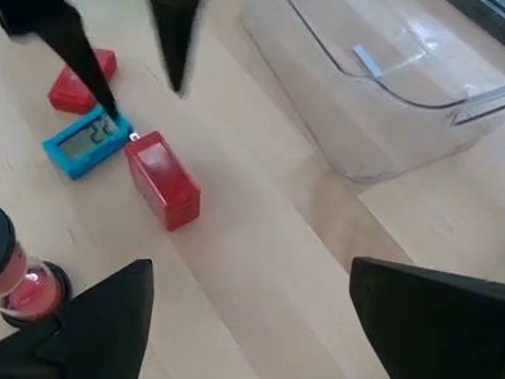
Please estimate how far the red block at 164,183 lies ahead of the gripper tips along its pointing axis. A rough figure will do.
approximately 17 centimetres
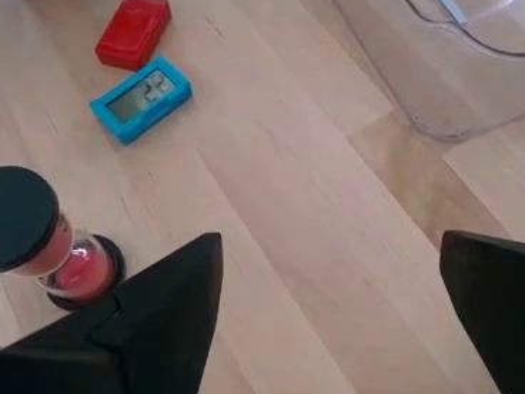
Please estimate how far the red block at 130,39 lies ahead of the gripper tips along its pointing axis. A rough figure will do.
approximately 26 centimetres
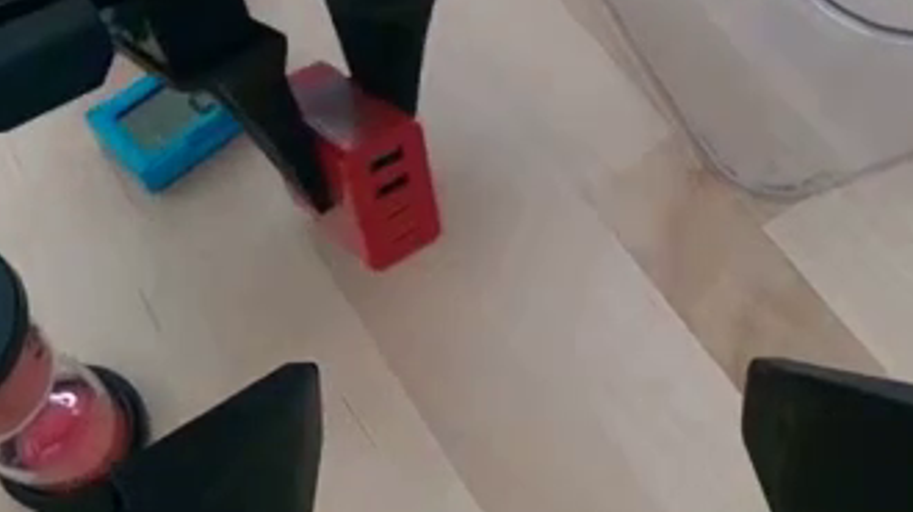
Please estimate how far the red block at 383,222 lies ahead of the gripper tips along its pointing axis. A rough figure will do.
approximately 16 centimetres
